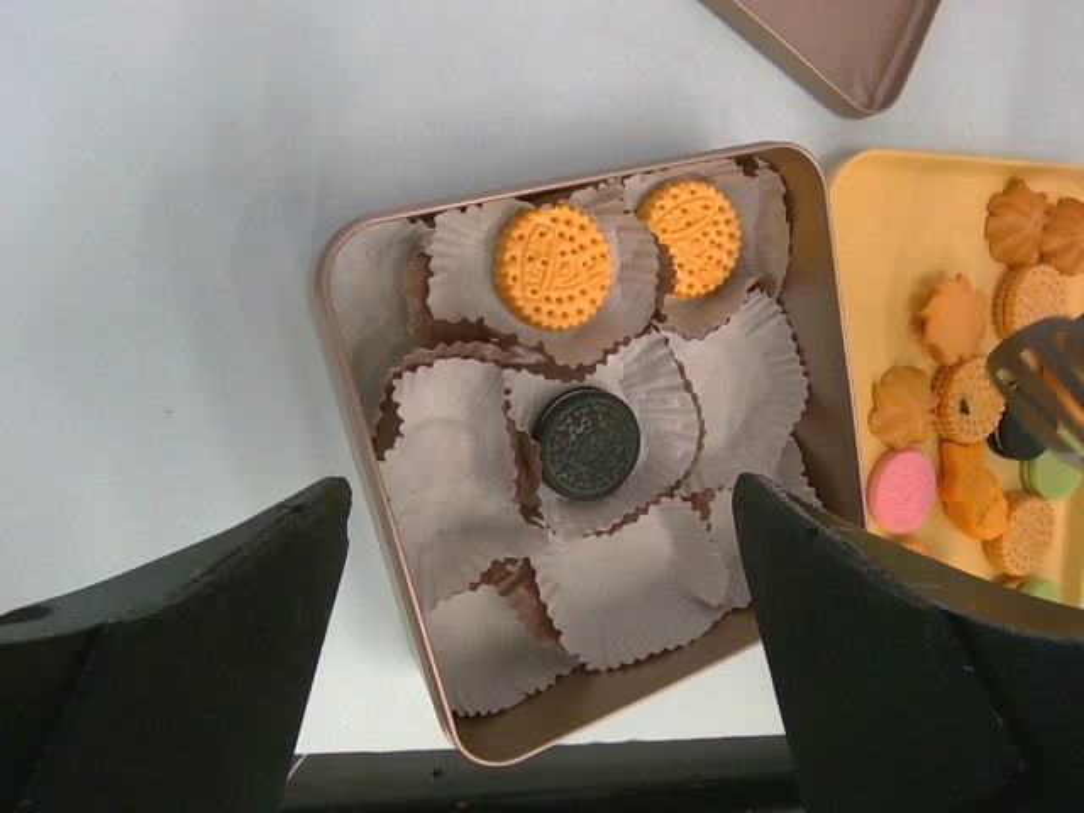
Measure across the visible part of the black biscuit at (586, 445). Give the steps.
Actual size ≈ 4.6 cm
Endpoints: (586, 387), (586, 500)
Size in the image = 500 - 387 = 113 px
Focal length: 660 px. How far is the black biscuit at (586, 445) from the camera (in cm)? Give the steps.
Depth = focal length × actual size / size in the image = 660 × 4.6 / 113 = 26.9 cm
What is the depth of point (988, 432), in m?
0.356
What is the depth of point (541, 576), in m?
0.259
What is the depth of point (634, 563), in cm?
28.9
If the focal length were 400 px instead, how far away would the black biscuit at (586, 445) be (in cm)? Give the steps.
Depth = focal length × actual size / size in the image = 400 × 4.6 / 113 = 16.3 cm
